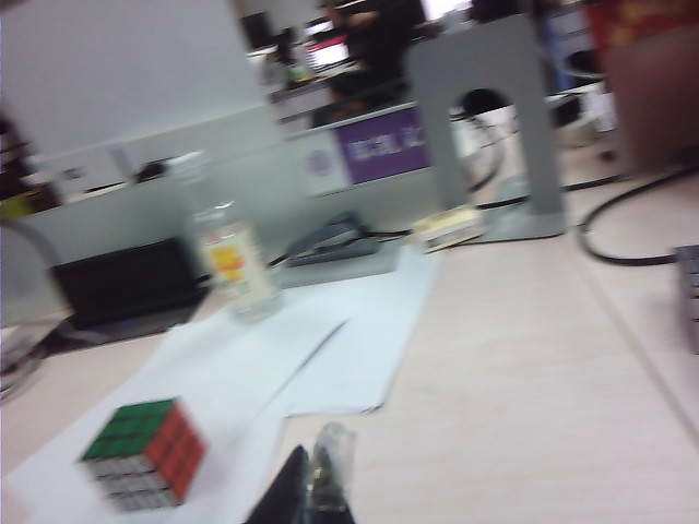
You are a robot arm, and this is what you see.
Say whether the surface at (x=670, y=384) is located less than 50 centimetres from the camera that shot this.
Yes.
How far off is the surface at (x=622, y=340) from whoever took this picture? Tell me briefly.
I'd say 39 centimetres.
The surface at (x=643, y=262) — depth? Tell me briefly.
The depth is 47 centimetres.
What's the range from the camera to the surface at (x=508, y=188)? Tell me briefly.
72 centimetres from the camera.
